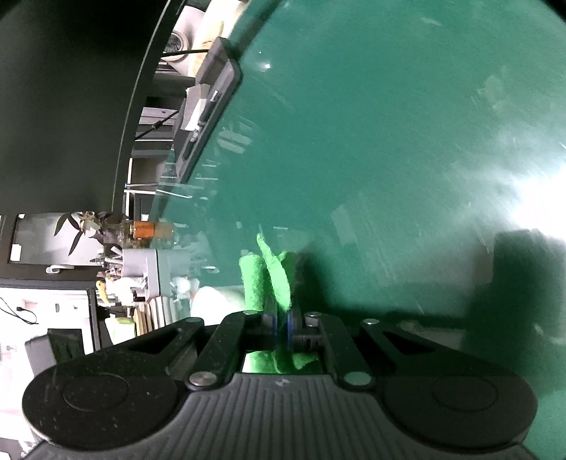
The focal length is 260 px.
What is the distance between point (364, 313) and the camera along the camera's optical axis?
0.152 meters

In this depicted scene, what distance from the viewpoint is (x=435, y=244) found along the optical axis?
11.8cm

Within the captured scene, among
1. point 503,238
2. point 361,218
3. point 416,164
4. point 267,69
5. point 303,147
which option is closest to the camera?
point 503,238

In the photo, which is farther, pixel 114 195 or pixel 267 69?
pixel 114 195

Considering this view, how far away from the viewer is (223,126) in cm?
33.1

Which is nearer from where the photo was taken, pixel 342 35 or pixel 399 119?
pixel 399 119

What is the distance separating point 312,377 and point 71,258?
5.126ft

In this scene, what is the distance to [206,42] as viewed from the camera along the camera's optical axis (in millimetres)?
606

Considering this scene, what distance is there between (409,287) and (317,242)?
0.249 feet

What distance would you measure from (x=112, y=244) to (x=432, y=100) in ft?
2.851

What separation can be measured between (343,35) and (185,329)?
8.91 inches

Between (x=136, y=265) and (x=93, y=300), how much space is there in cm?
57.8

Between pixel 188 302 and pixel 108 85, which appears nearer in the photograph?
pixel 108 85

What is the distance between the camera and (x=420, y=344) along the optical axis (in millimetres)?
69

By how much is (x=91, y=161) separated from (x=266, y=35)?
353 mm

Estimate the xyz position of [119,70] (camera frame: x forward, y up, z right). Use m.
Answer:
(0.246, 0.223, -0.211)

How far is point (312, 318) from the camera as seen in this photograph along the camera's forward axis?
0.101 m

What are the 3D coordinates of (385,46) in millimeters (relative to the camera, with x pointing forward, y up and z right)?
(134, 132, 72)

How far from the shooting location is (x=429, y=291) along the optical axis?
11.9cm

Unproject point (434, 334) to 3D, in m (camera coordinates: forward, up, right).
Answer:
(0.114, -0.049, 0.080)

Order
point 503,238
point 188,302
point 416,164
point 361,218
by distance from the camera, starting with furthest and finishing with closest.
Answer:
point 188,302 → point 361,218 → point 416,164 → point 503,238

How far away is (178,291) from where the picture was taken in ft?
1.544

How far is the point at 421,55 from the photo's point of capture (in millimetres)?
114
